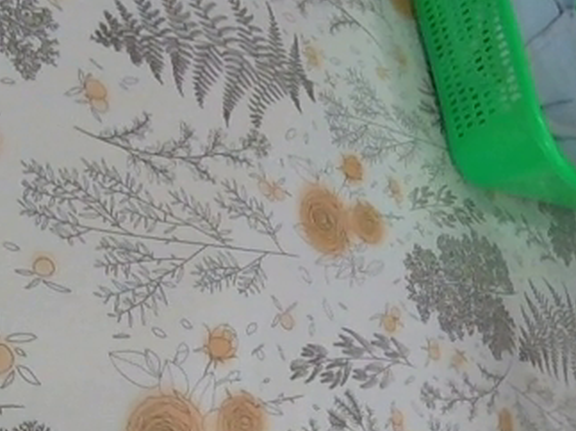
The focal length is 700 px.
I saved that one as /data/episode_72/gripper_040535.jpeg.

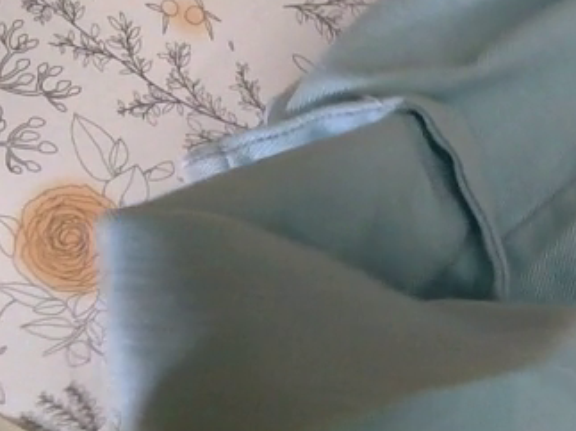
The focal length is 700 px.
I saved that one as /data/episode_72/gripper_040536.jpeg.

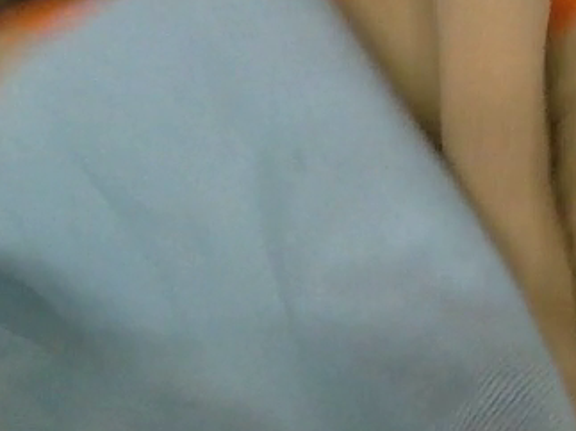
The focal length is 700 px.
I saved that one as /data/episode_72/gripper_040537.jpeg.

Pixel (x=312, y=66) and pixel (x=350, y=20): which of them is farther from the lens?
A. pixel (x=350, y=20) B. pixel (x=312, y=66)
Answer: A
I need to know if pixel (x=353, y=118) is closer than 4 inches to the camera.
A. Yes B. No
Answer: B
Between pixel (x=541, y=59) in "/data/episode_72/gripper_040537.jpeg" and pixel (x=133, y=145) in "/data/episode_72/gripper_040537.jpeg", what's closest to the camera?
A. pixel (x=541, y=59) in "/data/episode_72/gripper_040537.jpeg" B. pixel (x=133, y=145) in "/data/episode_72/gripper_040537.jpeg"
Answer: A
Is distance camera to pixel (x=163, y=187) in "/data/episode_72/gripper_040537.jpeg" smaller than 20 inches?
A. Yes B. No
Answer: A
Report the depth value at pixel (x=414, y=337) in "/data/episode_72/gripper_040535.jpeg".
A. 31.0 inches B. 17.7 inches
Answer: B
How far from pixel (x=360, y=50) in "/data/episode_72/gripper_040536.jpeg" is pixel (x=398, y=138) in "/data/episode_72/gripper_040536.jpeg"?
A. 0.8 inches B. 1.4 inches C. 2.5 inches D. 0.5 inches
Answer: B
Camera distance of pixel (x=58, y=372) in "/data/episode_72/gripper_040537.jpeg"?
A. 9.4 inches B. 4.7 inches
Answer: A
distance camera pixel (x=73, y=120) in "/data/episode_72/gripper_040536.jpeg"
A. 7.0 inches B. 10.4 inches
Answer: B
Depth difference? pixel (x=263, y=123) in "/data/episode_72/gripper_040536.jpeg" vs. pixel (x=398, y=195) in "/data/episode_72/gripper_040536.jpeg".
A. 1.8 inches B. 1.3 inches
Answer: A
